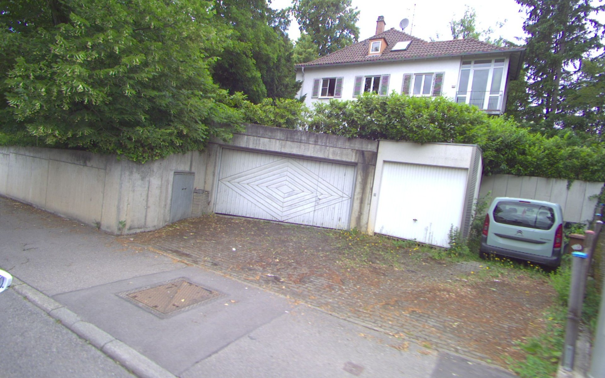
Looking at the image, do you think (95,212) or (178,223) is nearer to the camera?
(95,212)

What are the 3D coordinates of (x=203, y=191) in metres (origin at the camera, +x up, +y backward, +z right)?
(0.19, -9.75, -3.16)

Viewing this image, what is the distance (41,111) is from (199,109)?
288 cm

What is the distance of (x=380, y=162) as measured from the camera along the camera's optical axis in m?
9.73

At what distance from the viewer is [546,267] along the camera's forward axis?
7.89 meters

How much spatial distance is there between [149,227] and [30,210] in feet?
14.1

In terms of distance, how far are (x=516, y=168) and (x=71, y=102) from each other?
14.6m

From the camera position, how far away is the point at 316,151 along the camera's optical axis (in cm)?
978

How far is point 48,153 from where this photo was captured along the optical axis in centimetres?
788

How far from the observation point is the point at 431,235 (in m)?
8.98

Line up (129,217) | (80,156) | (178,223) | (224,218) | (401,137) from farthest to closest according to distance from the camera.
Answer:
1. (224,218)
2. (401,137)
3. (178,223)
4. (80,156)
5. (129,217)

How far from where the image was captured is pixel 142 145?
6.31m

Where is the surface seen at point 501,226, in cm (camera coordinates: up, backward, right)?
(-72, -817, 520)

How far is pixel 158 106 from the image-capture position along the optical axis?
20.0ft

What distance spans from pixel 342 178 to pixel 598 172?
9.90 meters

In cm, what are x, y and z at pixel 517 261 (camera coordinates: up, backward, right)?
(-165, -828, 568)

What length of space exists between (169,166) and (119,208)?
143 centimetres

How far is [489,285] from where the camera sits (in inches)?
238

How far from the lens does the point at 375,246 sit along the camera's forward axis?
8565 millimetres

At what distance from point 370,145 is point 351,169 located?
3.16 ft

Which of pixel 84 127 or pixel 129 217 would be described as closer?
pixel 84 127

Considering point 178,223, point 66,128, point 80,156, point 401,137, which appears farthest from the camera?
point 401,137

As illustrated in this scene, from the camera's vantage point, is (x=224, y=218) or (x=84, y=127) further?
(x=224, y=218)
